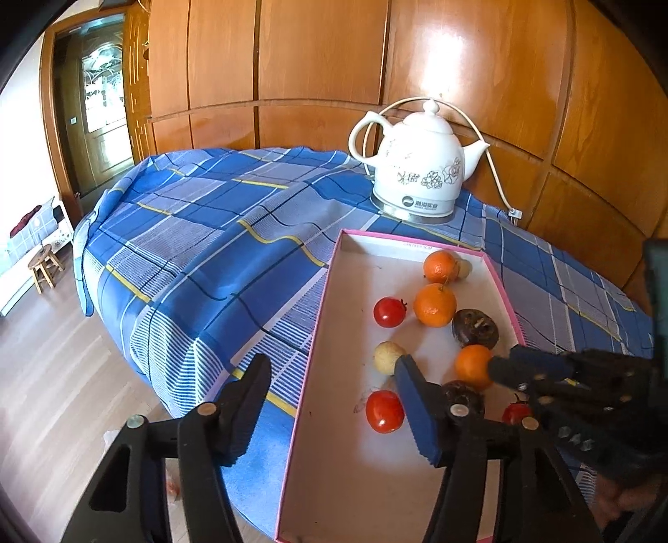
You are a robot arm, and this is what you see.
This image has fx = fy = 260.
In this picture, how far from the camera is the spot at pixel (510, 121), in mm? I'd estimate 333 millimetres.
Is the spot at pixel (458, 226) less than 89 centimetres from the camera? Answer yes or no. Yes
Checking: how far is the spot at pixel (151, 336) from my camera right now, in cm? Roughly 20.6 centimetres.
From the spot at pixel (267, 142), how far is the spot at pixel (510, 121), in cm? I'd say 64.6 centimetres.
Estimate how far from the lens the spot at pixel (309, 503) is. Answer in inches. I'd estimate 4.7 inches.
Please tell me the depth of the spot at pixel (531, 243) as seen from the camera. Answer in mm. Looks like 386 millimetres.
